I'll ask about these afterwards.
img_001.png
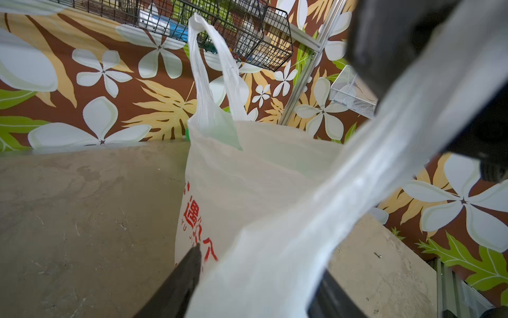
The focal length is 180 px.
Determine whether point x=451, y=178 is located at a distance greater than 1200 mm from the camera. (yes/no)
no
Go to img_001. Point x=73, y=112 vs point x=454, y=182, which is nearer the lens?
point x=73, y=112
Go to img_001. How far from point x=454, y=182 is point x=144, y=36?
approximately 905 mm
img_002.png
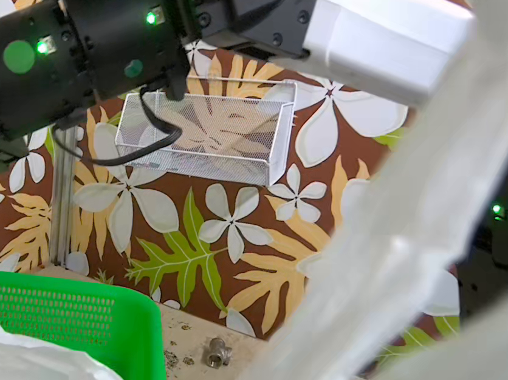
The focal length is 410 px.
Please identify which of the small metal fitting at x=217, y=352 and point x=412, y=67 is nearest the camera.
point x=412, y=67
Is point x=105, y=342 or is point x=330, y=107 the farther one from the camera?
point x=330, y=107
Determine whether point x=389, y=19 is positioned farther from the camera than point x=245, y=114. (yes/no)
no
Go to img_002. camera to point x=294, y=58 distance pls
approximately 231 mm
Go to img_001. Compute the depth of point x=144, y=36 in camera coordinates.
approximately 388 mm
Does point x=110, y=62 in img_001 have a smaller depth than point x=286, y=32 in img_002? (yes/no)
no
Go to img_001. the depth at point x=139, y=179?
approximately 396 mm
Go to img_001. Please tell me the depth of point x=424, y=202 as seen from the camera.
approximately 583 mm
